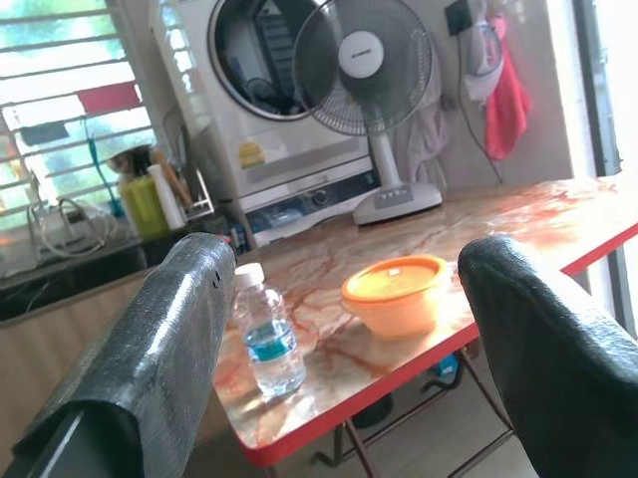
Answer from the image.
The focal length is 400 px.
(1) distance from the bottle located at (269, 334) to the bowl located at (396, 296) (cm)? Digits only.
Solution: 13.9
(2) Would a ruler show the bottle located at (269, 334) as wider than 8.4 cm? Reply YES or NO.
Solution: NO
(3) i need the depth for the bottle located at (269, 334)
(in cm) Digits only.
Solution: 41.4
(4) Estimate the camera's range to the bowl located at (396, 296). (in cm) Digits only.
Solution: 42.8
